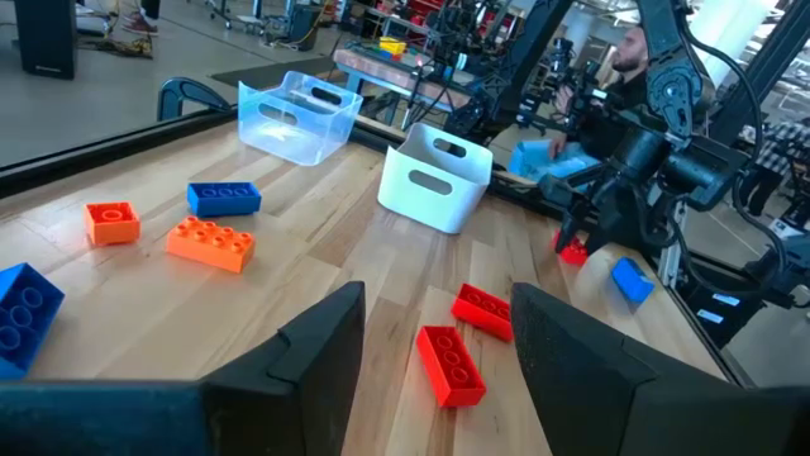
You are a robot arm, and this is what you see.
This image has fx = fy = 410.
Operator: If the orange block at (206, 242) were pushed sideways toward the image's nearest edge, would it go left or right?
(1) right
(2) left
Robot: (2) left
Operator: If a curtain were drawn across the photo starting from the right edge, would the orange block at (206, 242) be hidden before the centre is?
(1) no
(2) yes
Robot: (1) no
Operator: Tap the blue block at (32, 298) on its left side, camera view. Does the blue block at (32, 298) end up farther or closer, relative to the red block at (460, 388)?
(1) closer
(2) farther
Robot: (1) closer
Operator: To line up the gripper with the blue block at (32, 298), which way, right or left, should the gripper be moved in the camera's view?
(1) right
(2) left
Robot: (2) left
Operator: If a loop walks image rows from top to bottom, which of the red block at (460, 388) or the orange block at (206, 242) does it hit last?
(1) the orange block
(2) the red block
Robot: (2) the red block
